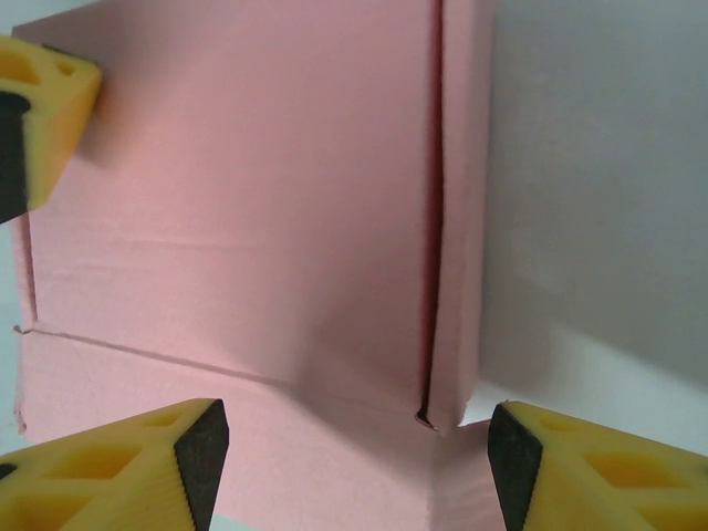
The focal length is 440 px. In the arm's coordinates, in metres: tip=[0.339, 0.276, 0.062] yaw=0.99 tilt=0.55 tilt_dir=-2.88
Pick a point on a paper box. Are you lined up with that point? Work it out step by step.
Paper box: at (257, 235)
Spot straight below the gripper: (370, 408)
Offset right in the image: about -0.031 m
Offset up in the image: about 0.040 m
Image right, in the arm's axes = (cos(yaw), sin(yaw)) = (cos(0.99), sin(0.99)) = (0.549, 0.836)
Image up, in the arm's axes = (-sin(yaw), cos(yaw)) = (-0.836, 0.549)
Move = offset right * image right + offset up * image up = -0.031 * (0.549, 0.836) + 0.040 * (-0.836, 0.549) = (-0.050, -0.004) m
Goal = tip + move = (0.339, 0.276) + (-0.050, -0.004) = (0.289, 0.272) m
Length of the move = sqrt((-0.050)^2 + (-0.004)^2) = 0.050 m
Lined up (within 0.02 m)? 0.050 >= 0.02, so no
